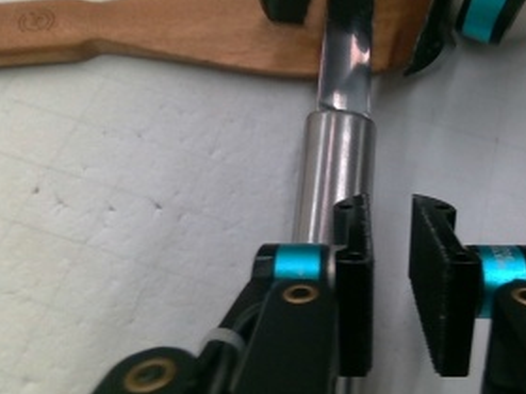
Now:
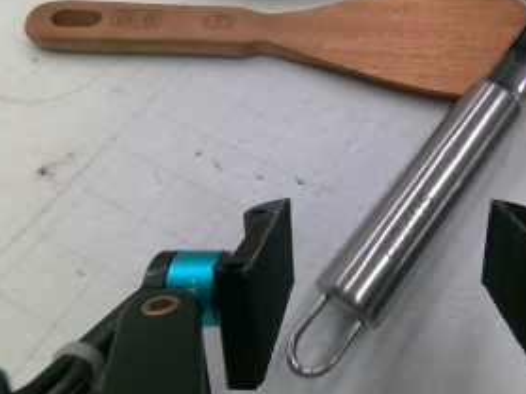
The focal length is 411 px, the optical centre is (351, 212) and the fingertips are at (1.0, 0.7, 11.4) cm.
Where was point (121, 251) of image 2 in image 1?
out of view
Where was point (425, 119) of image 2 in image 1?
[297, 107]
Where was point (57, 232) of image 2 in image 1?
out of view
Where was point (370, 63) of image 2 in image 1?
[226, 49]
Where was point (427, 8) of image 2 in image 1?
out of view
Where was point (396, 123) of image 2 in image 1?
[265, 117]
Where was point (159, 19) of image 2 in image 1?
out of view
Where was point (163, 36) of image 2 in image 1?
out of view
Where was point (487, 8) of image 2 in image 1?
out of view
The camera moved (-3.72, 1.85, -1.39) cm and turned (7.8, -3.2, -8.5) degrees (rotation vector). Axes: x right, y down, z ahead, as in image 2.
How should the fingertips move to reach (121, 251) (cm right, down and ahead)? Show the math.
Same point in image 1: out of view, so can't triangulate
Depth by eye ≈ 13.1 cm
Right of the camera = (x - centre x) · depth / focal length = (121 - 351) · 13.1 / 411 = -7.3 cm
Down from the camera = (y - centre y) · depth / focal length = (251 - 212) · 13.1 / 411 = 1.2 cm
Offset = (right, down, depth) - fingertips = (-7.3, 1.2, 13.1) - (1.0, 0.7, 11.4) = (-8.3, 0.5, 1.7) cm
If I closed now, would that point be between the fingertips? no
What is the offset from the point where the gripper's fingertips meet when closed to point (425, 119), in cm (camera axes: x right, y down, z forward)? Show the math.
Same point in image 1: (297, 107)
Lens distortion: small
With the camera's turn undone = (297, 107) rotated by (-7.8, 3.2, 8.5) degrees = (333, 160)
Shift in x = 333 - 425 = -92 px
Pixels from centre = 333 - 351 = -18 px
Depth = (focal length · move right - pixels from centre · move ahead) / shift = (411 · (-3.72) - (-18) · (-1.39)) / (-92) = (-1528.92 - 25.02) / (-92) = -1553.94 / (-92) = 16.9 cm
Right of the camera = (x - centre x) · depth / focal length = (425 - 351) · 16.9 / 411 = 3.0 cm
Down from the camera = (y - centre y) · depth / focal length = (119 - 212) · 16.9 / 411 = -3.8 cm
Offset = (right, down, depth) - fingertips = (3.0, -3.8, 16.9) - (1.0, 0.7, 11.4) = (2.0, -4.5, 5.5) cm
If I closed now, would that point be between the fingertips? no
